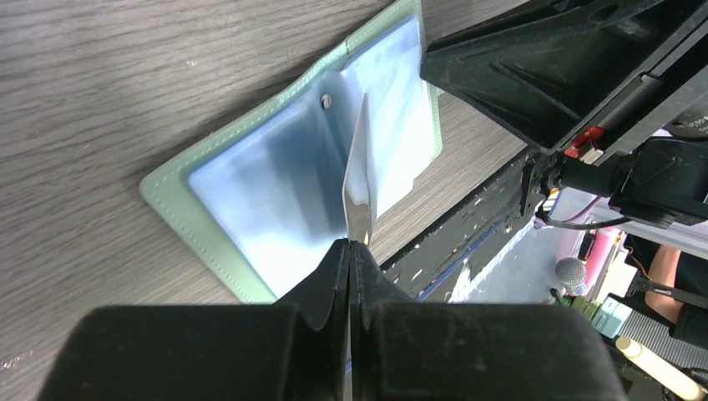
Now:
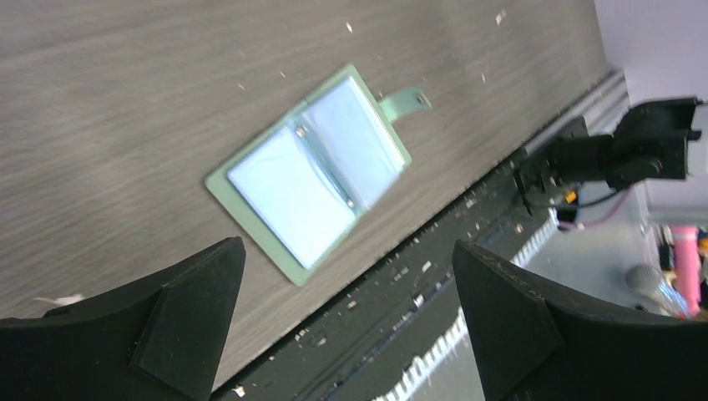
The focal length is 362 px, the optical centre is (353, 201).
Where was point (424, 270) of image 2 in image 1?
[414, 277]
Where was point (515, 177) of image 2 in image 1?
[524, 173]
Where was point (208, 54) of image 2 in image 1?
out of view
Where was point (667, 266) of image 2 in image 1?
[583, 257]
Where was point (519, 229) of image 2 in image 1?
[508, 229]
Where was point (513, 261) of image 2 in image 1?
[491, 260]
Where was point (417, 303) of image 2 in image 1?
hidden
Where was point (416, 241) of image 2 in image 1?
[417, 246]
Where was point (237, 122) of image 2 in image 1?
[228, 64]
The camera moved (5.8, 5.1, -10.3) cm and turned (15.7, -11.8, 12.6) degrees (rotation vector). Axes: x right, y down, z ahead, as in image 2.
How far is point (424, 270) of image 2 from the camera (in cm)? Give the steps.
Match in image 1: (414, 277)
Lens distortion: small
Corrected for the turn = (414, 277) rotated by (-15.7, 11.8, -12.6) degrees = (536, 371)
Parallax in x = 536 - 424 = 112 px
Pixels from centre = 536 - 353 = 183 px
Depth = (focal length * move right - pixels from centre * move ahead) / parallax = (362 * 5.8 - 183 * (-10.3)) / 112 = (2099.6 - (-1884.9)) / 112 = 3984.5 / 112 = 35.6 cm
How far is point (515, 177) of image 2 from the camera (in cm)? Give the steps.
Match in image 1: (524, 173)
Lens distortion: small
Corrected for the turn = (524, 173) rotated by (-15.7, 11.8, -12.6) degrees = (626, 224)
Parallax in x = 626 - 515 = 111 px
Pixels from centre = 626 - 353 = 273 px
Depth = (focal length * move right - pixels from centre * move ahead) / parallax = (362 * 5.8 - 273 * (-10.3)) / 111 = (2099.6 - (-2811.9)) / 111 = 4911.5 / 111 = 44.2 cm
